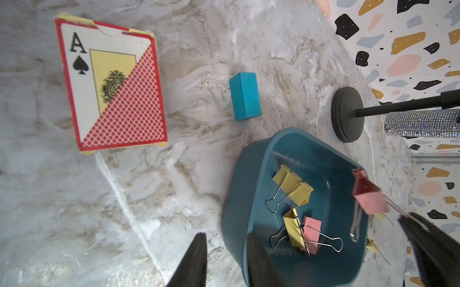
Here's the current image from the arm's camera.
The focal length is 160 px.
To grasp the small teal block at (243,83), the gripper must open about 34 mm.
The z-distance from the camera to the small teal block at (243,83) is 191 mm.
